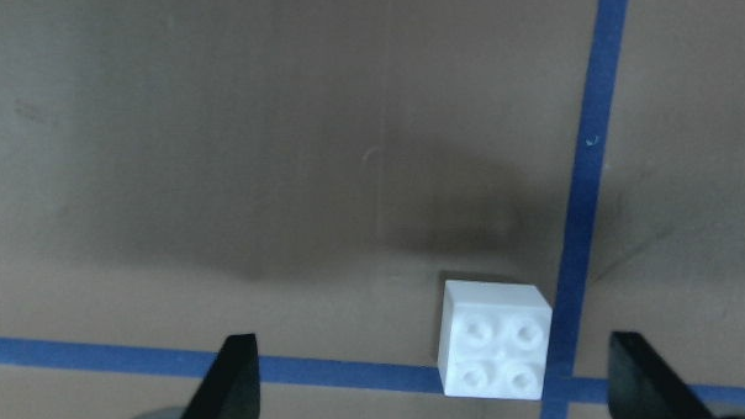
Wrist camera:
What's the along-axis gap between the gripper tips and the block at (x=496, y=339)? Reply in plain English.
Still 0.020 meters.
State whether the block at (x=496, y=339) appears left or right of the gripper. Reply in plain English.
Hmm, right.
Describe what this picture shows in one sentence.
A white block with four round studs sits on a grey-brown surface near where two strips of blue tape cross, with dark gripper fingertips at the bottom edge.
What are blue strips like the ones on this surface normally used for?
Marking lines or areas
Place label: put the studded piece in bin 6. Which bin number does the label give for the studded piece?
Bin 6
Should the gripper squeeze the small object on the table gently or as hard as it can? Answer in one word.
Gently
